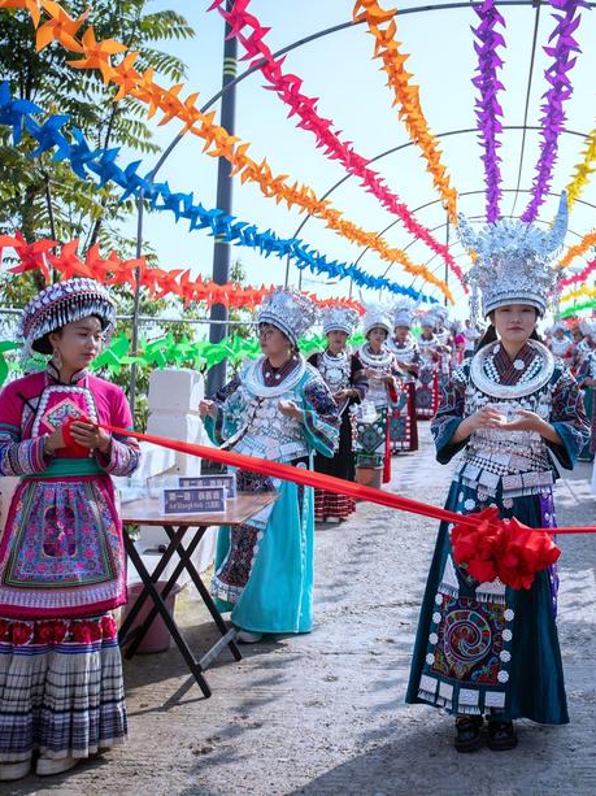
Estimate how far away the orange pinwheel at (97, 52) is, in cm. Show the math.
Edge pixels: (70, 51), (116, 74)
Physical span ≈ 24.4 cm
Apparent span = √((116 - 70)² + (74 - 51)²) = 51 px
Focal length ≈ 940 px
Depth = focal length · physical span / apparent span = 940 · 24.4 / 51 = 449.7 cm
